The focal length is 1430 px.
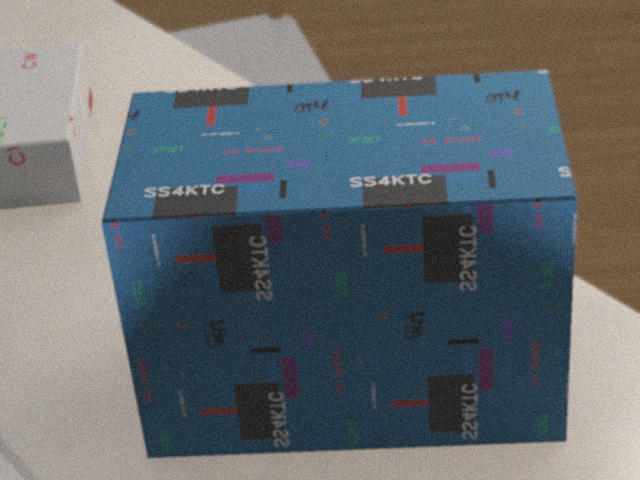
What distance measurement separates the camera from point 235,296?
0.373 m

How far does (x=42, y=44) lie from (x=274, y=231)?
0.294 meters

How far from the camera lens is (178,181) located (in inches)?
14.60

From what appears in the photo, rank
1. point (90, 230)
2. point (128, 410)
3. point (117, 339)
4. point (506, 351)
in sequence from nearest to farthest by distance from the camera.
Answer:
1. point (506, 351)
2. point (128, 410)
3. point (117, 339)
4. point (90, 230)

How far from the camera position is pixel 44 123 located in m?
0.512

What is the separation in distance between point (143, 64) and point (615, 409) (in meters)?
0.275

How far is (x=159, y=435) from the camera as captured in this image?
0.403 m

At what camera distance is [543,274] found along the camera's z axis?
367 mm

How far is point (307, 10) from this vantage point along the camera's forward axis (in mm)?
3732

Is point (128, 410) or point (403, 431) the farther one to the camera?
point (128, 410)

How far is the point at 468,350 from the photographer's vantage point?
15.05 inches

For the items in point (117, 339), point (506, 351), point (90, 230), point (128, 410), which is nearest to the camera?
point (506, 351)

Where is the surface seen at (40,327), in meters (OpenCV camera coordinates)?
(-0.090, 0.028, 0.461)

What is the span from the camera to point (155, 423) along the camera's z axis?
400 millimetres

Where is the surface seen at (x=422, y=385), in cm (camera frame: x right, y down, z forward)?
(2.8, 4.0, 39.0)

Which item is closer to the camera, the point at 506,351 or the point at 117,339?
the point at 506,351

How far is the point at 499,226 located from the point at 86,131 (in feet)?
0.776

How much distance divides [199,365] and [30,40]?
0.927 feet

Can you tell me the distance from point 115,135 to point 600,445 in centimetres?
24.2

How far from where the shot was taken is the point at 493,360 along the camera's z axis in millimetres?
384

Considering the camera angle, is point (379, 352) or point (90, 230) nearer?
point (379, 352)

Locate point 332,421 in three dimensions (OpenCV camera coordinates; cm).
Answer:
(0.3, 5.1, 39.8)

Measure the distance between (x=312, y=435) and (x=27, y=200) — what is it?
0.554 feet
